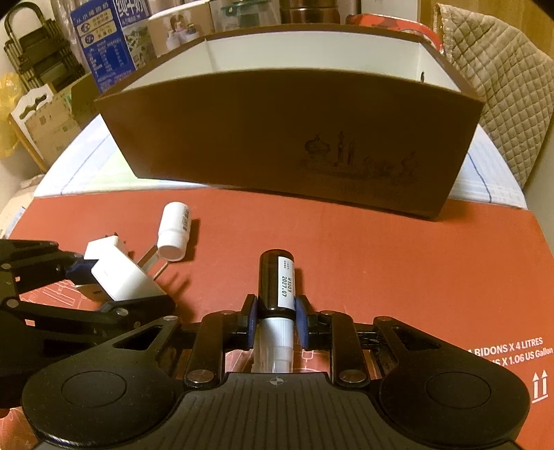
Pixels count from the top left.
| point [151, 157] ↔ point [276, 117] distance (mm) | 155 |
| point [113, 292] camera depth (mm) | 132 |
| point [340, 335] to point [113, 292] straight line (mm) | 130 |
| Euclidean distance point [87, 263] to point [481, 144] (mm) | 460 |
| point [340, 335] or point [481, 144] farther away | point [481, 144] |
